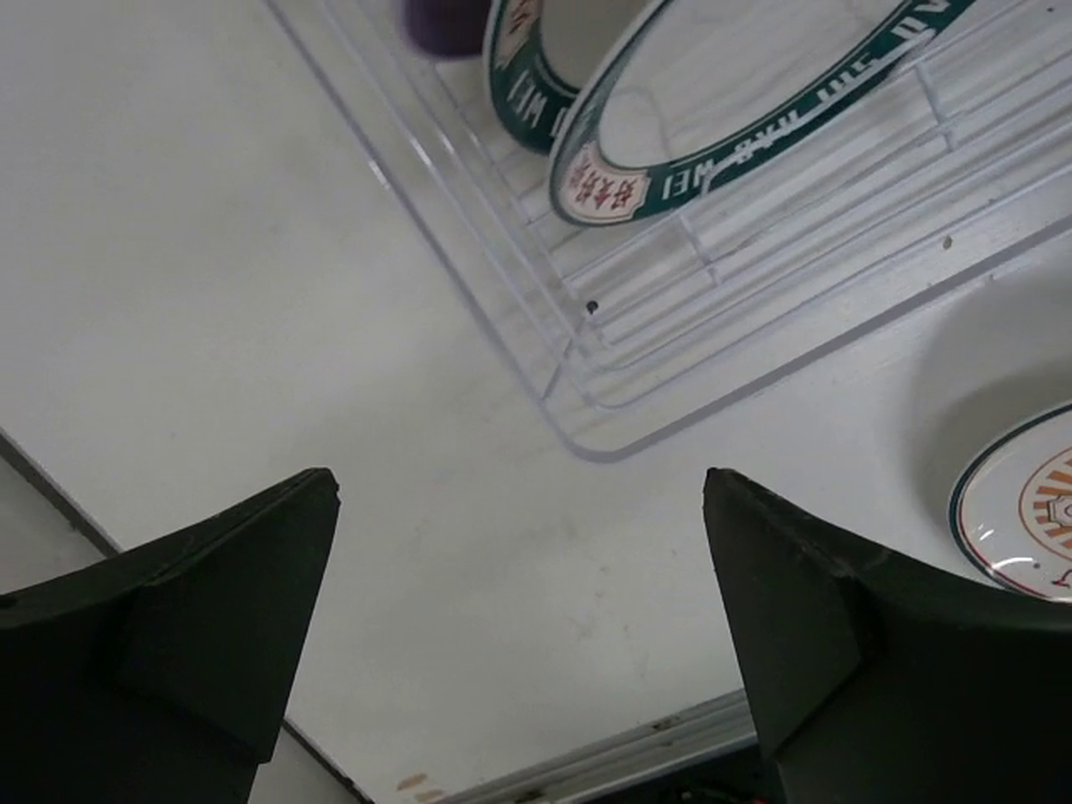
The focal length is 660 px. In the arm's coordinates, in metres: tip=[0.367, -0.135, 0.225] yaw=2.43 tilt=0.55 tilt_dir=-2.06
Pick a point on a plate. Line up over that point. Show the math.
Plate: pixel (709, 87)
Spot straight below the gripper: (582, 302)
Gap right in the picture ≈ 0.056 m
Gap up in the picture ≈ 0.101 m
Picture right, in the arm's axes = (cos(yaw), sin(yaw)) = (cos(2.43), sin(2.43)) = (-0.757, 0.653)
Picture up, in the arm's axes = (-sin(yaw), cos(yaw)) = (-0.653, -0.757)
Move = gap right × picture right + gap up × picture up = 0.056 × (-0.757, 0.653) + 0.101 × (-0.653, -0.757) = (-0.108, -0.040) m
Target = tip + move = (0.367, -0.135) + (-0.108, -0.040) = (0.259, -0.175) m
Length of the move = √((-0.108)² + (-0.040)²) = 0.115 m
Lined up before the move (within 0.02 m)? 0.115 ≥ 0.02, so no
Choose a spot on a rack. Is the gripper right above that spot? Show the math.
Rack: pixel (633, 330)
Spot straight below the gripper: (582, 302)
Gap right in the picture ≈ 0.027 m
Gap up in the picture ≈ -0.015 m
Picture right, in the arm's axes = (cos(yaw), sin(yaw)) = (cos(2.43), sin(2.43)) = (-0.757, 0.653)
Picture up, in the arm's axes = (-sin(yaw), cos(yaw)) = (-0.653, -0.757)
Move = gap right × picture right + gap up × picture up = 0.027 × (-0.757, 0.653) + (-0.015) × (-0.653, -0.757) = (-0.011, 0.029) m
Target = tip + move = (0.367, -0.135) + (-0.011, 0.029) = (0.356, -0.106) m
Length of the move = √((-0.011)² + 0.029²) = 0.031 m
Lined up (within 0.02 m)? 0.031 ≥ 0.02, so no
